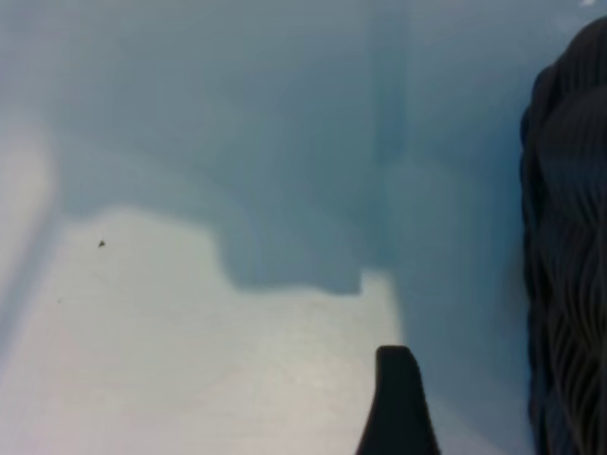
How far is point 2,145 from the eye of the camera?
11.5 cm

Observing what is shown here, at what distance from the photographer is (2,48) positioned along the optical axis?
113 millimetres
